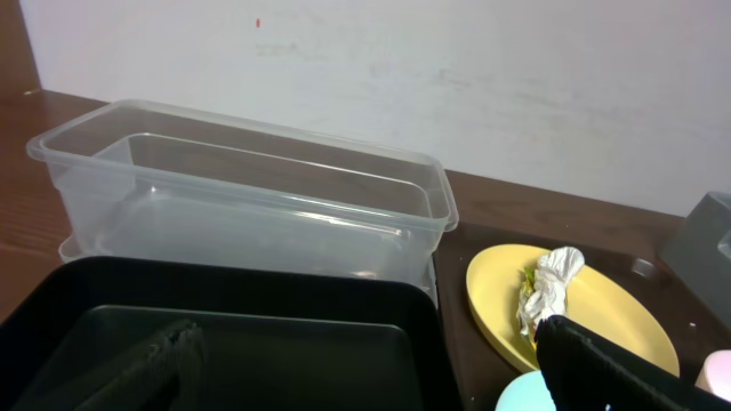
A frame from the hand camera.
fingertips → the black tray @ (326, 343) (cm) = 20.7
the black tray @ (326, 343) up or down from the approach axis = down
